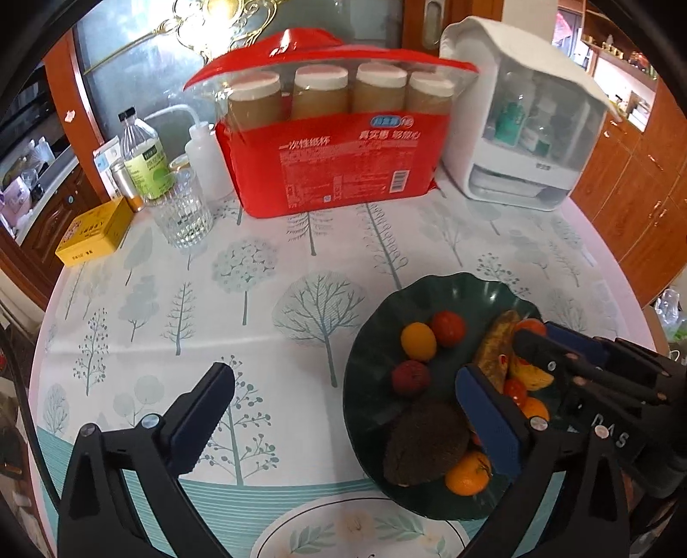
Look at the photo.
Q1. What's the distance from my viewpoint to the green-label bottle seen at 143,158?
Options: 205 cm | 56 cm | 29 cm | 107 cm
A1. 29 cm

Q2. What's the distance from my viewpoint to the big brown fruit seen at 424,442?
Options: 15 cm | 10 cm
A2. 15 cm

Q3. What's the distance from my viewpoint to the spot at pixel 328,228?
Options: 33 cm | 152 cm | 71 cm | 325 cm
A3. 33 cm

Q4. What's the distance from my viewpoint to the squeeze bottle seen at 204,158?
Options: 16 cm | 61 cm | 8 cm | 31 cm
A4. 31 cm

Q5. What's the distance from my viewpoint to the plate seen at 369,326?
Options: 11 cm | 23 cm | 49 cm | 105 cm
A5. 23 cm

Q6. What's the distance from my viewpoint to the tree-print tablecloth seen at 214,300?
Options: 16 cm | 27 cm
A6. 27 cm

Q7. Is the white lidded appliance seen at 528,128 less than 10 cm out from the lens?
Options: Yes | No
A7. No

